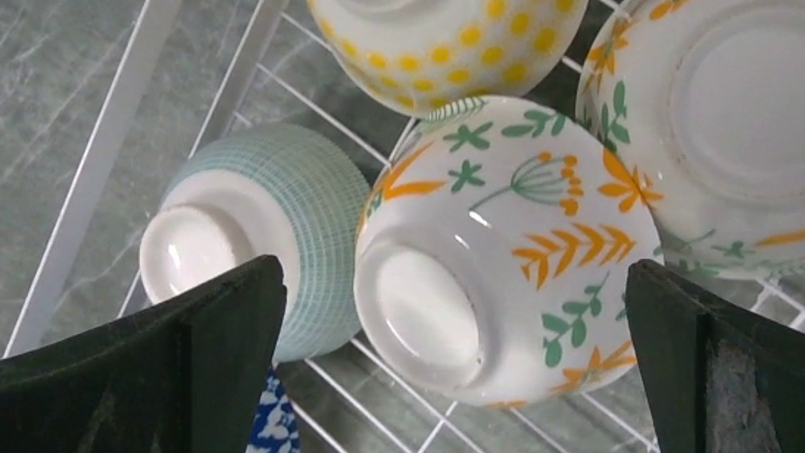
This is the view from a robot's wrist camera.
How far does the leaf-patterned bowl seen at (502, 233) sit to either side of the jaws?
Roughly 0.011 meters right.
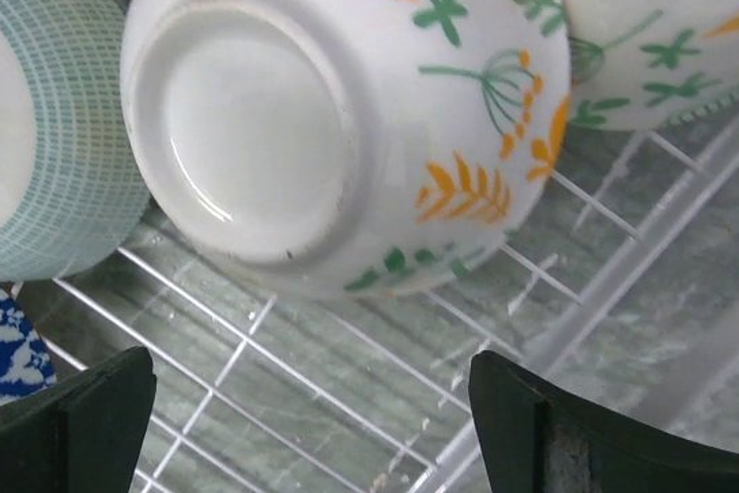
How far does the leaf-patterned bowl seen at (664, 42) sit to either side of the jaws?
Roughly 0.079 meters right.
